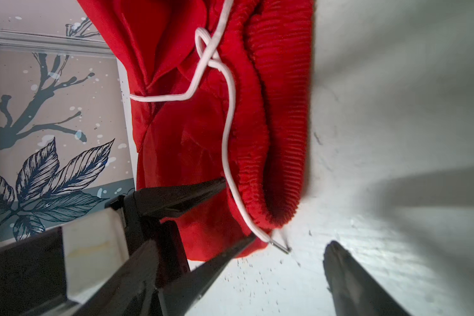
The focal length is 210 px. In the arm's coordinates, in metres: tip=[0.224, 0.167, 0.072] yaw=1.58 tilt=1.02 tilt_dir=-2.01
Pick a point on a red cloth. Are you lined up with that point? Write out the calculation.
Red cloth: pixel (141, 23)
Spot straight below the gripper: (322, 213)
Gap right in the image ~ -0.110 m
Gap up in the image ~ 0.120 m
Image right, in the arm's axes = (cos(yaw), sin(yaw)) = (cos(1.58), sin(1.58)) = (-0.009, 1.000)
Image up, in the arm's axes = (-sin(yaw), cos(yaw)) = (-1.000, -0.009)
Move = gap right * image right + gap up * image up = -0.110 * (-0.009, 1.000) + 0.120 * (-1.000, -0.009) = (-0.119, -0.111) m
Target = tip + move = (0.224, 0.167) + (-0.119, -0.111) = (0.105, 0.056) m
Distance to move = sqrt((-0.119)**2 + (-0.111)**2) = 0.163 m
Lined up (within 0.02 m)? 0.163 >= 0.02, so no
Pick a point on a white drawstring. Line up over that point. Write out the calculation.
White drawstring: pixel (209, 56)
Spot straight below the gripper: (322, 213)
Gap right in the image ~ -0.067 m
Gap up in the image ~ 0.094 m
Image right, in the arm's axes = (cos(yaw), sin(yaw)) = (cos(1.58), sin(1.58)) = (-0.009, 1.000)
Image up, in the arm's axes = (-sin(yaw), cos(yaw)) = (-1.000, -0.009)
Move = gap right * image right + gap up * image up = -0.067 * (-0.009, 1.000) + 0.094 * (-1.000, -0.009) = (-0.093, -0.068) m
Target = tip + move = (0.224, 0.167) + (-0.093, -0.068) = (0.131, 0.099) m
Distance to move = sqrt((-0.093)**2 + (-0.068)**2) = 0.115 m
Already lined up (within 0.02 m)? 0.115 >= 0.02, so no
